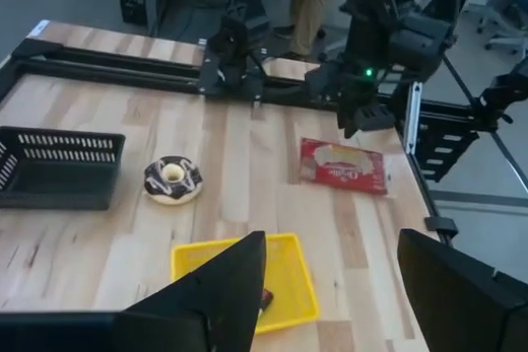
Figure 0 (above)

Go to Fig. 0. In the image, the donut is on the left.
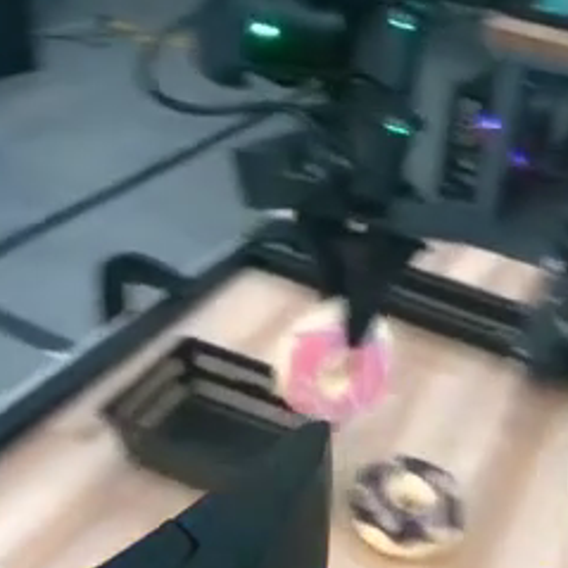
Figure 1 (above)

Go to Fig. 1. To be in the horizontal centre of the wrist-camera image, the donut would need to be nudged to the left.
